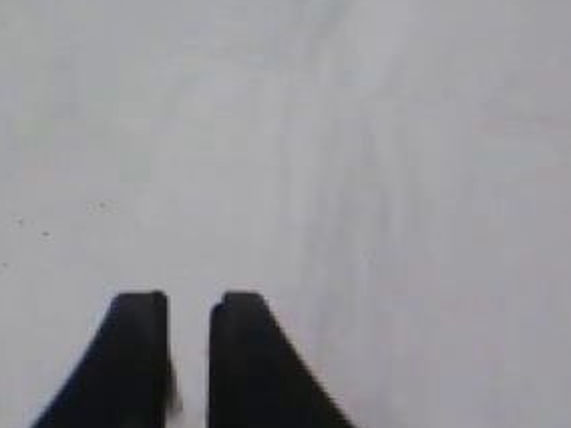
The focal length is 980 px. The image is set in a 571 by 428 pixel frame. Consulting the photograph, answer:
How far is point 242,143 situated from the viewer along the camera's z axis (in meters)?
0.27

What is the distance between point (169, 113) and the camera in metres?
0.27

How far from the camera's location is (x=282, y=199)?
26.3cm

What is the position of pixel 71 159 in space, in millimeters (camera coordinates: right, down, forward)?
(-56, -14, 257)

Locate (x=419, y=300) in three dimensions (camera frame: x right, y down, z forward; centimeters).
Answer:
(3.3, 2.1, 25.4)

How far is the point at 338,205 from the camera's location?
0.874ft

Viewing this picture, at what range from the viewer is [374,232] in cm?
26.4

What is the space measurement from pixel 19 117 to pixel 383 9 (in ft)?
0.41

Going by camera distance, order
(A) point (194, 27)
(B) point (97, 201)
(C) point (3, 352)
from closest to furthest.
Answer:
1. (C) point (3, 352)
2. (B) point (97, 201)
3. (A) point (194, 27)

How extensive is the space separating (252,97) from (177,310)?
7.4cm

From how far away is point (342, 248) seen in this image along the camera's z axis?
25.9 cm

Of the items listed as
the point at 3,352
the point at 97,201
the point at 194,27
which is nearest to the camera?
the point at 3,352

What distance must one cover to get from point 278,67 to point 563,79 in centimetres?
9.0

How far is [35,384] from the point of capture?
220 mm

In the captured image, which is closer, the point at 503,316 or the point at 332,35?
the point at 503,316

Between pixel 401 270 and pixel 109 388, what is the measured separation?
0.570 ft

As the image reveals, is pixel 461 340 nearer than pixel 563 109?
Yes

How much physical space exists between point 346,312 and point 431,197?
0.05 meters

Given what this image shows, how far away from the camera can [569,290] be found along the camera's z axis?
26.6 centimetres

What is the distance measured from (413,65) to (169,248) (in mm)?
103

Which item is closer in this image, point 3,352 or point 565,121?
point 3,352

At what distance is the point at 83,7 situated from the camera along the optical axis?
0.953 feet

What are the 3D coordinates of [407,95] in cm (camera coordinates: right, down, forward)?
(3.6, -3.5, 29.5)
